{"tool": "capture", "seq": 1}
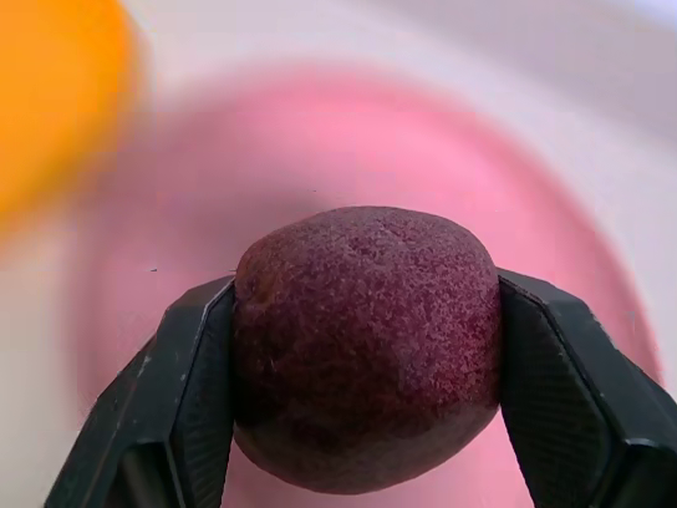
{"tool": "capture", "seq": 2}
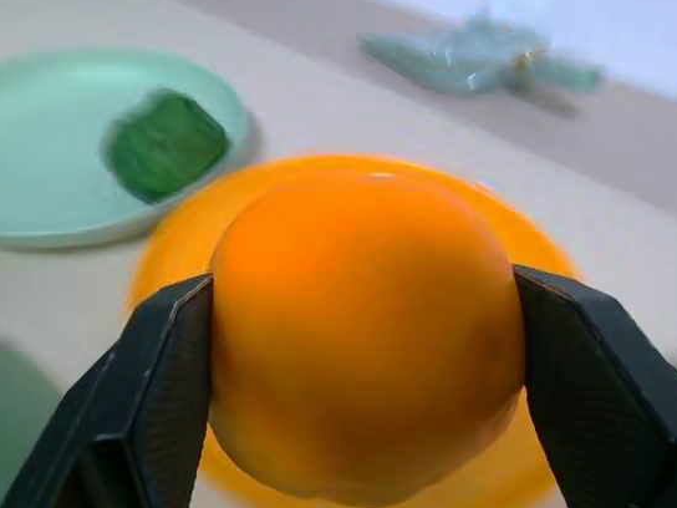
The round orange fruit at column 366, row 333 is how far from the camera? 7.6 centimetres
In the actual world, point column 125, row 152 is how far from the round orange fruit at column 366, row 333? 21.5 centimetres
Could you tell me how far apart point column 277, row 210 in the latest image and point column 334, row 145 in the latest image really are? 24.7 centimetres
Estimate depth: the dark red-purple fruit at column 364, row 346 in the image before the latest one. 7.4 centimetres
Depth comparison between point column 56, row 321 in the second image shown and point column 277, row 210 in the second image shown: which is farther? point column 56, row 321 in the second image shown
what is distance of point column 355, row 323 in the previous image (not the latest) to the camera 7.5 centimetres
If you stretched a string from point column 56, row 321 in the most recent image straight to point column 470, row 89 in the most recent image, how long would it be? 35.2 centimetres
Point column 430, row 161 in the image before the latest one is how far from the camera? 21.9 centimetres
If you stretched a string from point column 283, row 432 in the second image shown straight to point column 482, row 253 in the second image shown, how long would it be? 4.6 centimetres
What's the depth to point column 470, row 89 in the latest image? 41.2 centimetres
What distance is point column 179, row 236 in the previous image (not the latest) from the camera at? 16.1 centimetres
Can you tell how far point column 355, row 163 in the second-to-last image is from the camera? 20.9 centimetres
